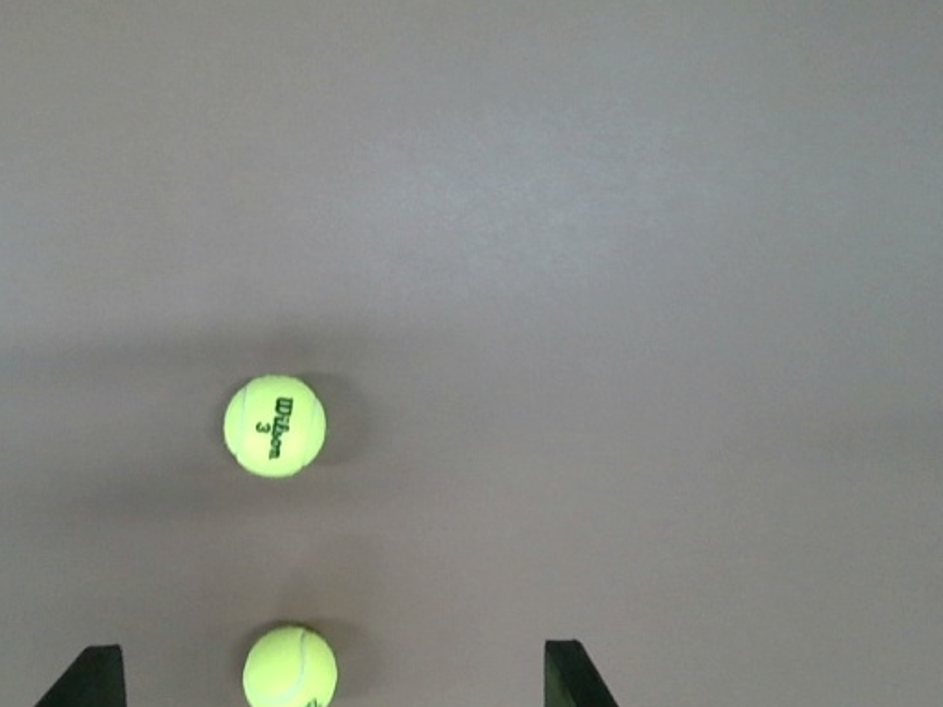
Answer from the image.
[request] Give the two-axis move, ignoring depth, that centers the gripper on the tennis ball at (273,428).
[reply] 5.6 centimeters left / 0.5 centimeters up
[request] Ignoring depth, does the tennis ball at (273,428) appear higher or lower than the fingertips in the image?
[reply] higher
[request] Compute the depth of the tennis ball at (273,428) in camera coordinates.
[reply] 45.6 centimeters
